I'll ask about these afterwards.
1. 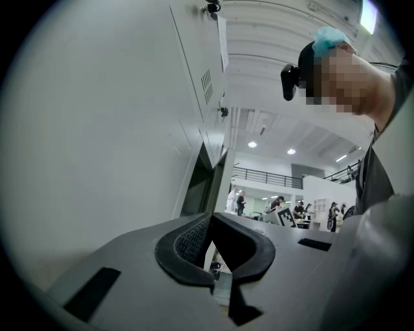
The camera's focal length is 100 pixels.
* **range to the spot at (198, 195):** 46.2cm
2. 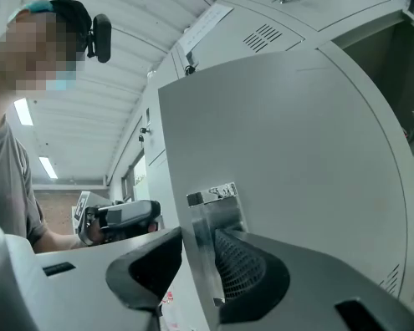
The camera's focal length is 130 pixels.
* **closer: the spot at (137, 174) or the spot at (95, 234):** the spot at (95, 234)
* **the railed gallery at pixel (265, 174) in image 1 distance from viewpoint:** 592.7cm
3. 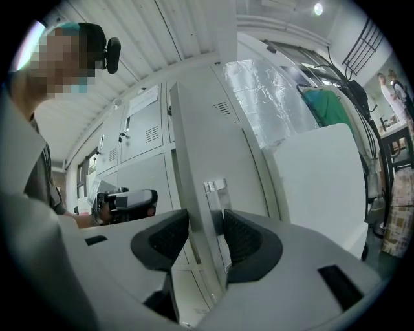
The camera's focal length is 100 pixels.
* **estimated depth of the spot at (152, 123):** 38.4cm
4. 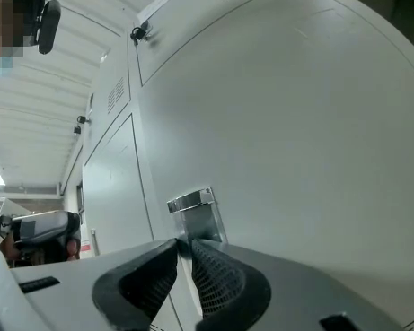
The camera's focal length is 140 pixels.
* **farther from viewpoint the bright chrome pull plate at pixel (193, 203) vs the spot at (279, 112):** the bright chrome pull plate at pixel (193, 203)
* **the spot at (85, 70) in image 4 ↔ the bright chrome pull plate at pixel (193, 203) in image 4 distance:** 192.3cm
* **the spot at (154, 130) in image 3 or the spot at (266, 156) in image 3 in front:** the spot at (266, 156) in image 3
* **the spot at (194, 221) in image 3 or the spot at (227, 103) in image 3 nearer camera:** the spot at (194, 221) in image 3
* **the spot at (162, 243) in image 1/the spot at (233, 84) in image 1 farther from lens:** the spot at (233, 84) in image 1
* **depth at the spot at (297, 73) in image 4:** 8.2cm
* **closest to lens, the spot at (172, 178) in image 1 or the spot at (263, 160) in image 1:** the spot at (172, 178) in image 1
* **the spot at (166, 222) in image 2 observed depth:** 34.7cm
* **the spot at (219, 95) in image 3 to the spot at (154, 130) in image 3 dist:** 30.7cm
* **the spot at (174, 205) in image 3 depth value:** 29.9cm
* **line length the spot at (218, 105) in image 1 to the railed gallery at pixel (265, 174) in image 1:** 673.4cm
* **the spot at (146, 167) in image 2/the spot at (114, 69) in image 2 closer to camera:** the spot at (146, 167) in image 2
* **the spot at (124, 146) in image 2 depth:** 230.0cm
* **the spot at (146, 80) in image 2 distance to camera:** 142.7cm
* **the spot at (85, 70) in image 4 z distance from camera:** 99.4cm
